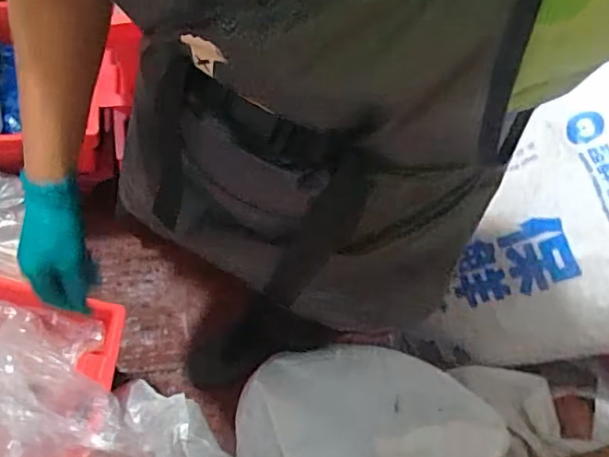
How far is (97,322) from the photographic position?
40.06 inches

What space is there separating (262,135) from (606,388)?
0.935 m

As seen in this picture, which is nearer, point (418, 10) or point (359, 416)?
point (418, 10)

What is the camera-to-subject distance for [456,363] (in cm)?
113.8

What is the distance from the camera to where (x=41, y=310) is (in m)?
0.985

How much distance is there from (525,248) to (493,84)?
0.751 metres

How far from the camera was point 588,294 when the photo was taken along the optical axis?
91.3 cm

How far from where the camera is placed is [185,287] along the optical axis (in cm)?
133.8

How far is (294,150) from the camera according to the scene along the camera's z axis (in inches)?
16.13

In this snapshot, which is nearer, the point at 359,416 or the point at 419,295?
the point at 419,295

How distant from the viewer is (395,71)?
28.0cm

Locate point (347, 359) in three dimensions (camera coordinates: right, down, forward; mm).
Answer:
(60, 209, 977)

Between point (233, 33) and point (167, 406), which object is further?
point (167, 406)

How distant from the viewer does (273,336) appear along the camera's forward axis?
4.232ft

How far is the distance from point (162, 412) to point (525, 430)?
599 millimetres

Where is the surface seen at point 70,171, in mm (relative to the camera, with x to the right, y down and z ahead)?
(-221, -53, 507)

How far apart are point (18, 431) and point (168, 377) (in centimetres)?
45.7

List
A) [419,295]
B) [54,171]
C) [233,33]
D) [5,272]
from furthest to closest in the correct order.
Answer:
[5,272]
[419,295]
[54,171]
[233,33]

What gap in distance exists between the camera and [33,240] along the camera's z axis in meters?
0.521

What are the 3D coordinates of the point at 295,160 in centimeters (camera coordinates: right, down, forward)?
(-0.9, -4.9, 41.6)

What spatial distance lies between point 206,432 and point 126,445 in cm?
18.3

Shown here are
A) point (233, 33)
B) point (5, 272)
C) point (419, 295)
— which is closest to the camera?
point (233, 33)

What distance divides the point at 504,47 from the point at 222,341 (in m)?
1.134
